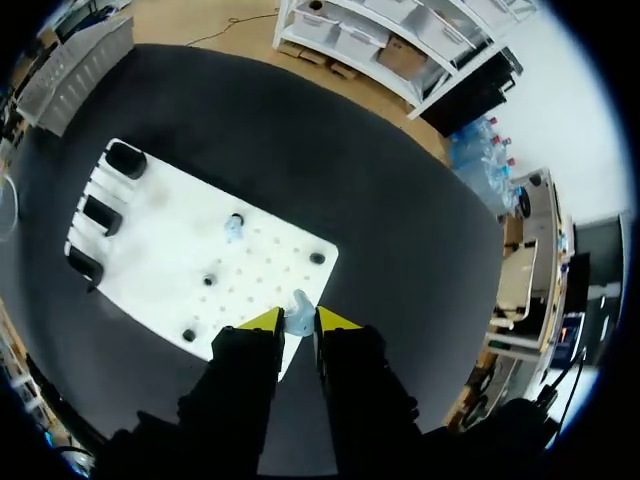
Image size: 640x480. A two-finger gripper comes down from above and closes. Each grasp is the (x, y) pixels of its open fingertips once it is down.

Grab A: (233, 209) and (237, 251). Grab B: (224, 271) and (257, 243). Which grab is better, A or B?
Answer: A

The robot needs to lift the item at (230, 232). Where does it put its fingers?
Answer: [[218, 242], [253, 216]]

